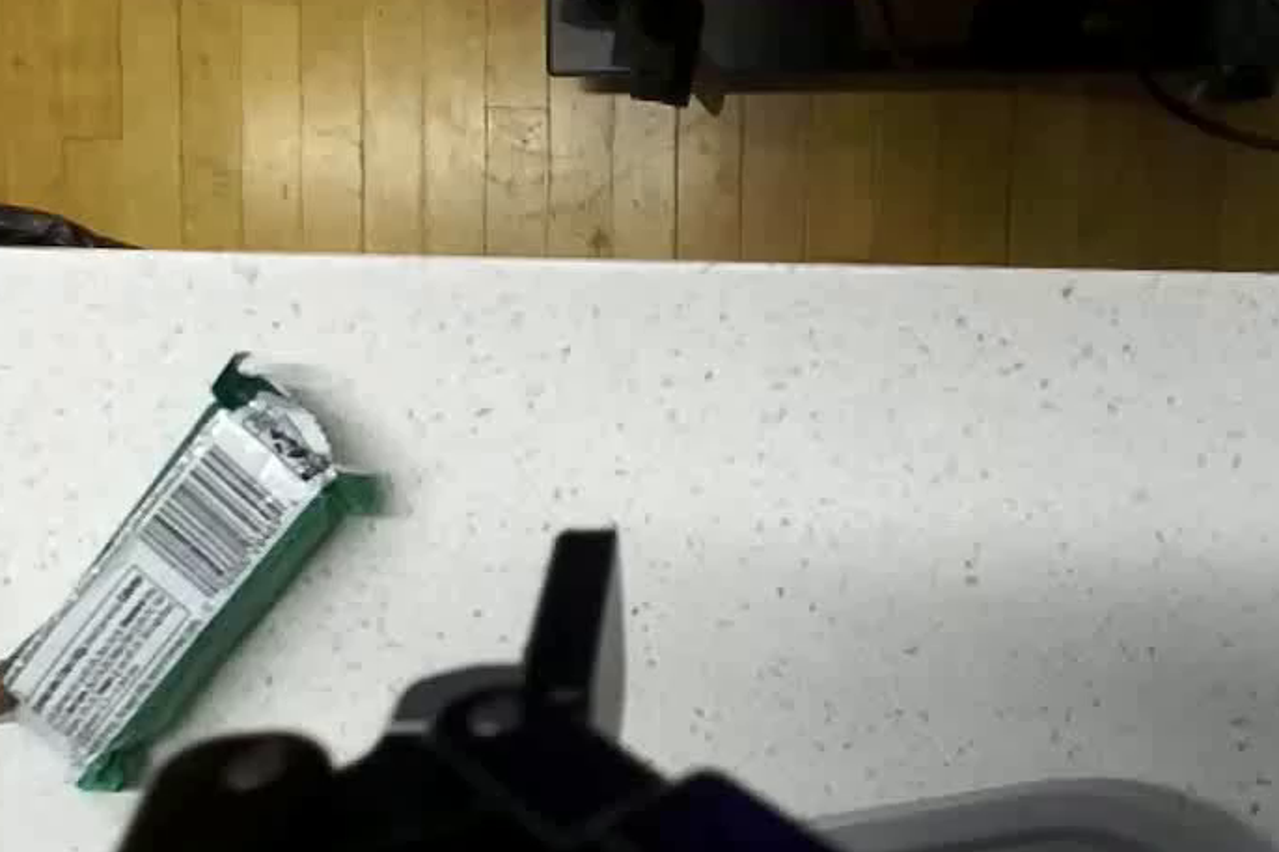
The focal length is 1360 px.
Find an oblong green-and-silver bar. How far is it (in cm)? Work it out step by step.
Position in the image: (179, 590)
Edges: (54, 747), (313, 415)
Span in the image = √((313 - 54)² + (747 - 415)²) = 421 px
Actual span ≈ 11.3 cm
Distance from the camera = focal length × actual span / span in the image = 1360 × 11.3 / 421 = 36.5 cm
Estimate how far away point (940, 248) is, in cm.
119.0
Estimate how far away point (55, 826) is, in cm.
38.4
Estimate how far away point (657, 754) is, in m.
0.360
